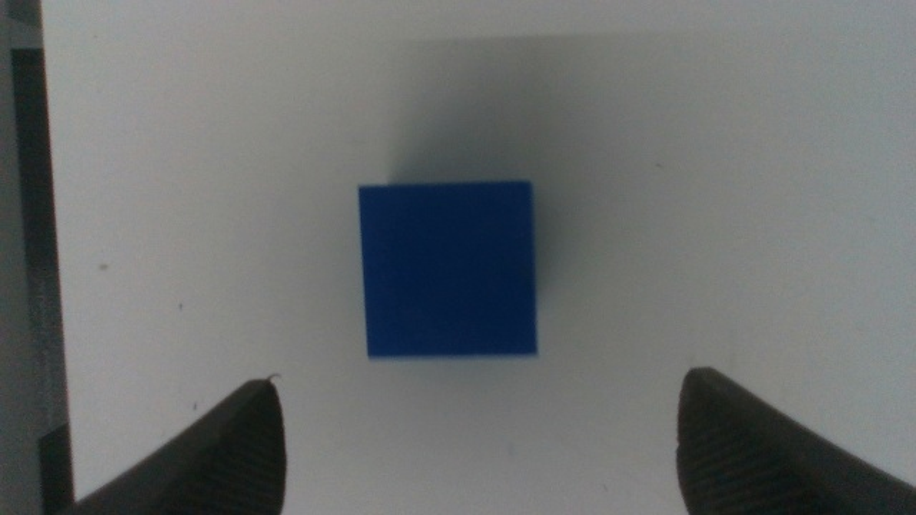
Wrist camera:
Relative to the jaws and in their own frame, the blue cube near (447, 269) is 7 mm to the left, 2 mm up and 73 mm forward.
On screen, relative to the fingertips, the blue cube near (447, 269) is higher.
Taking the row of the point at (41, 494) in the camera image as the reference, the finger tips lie above it.
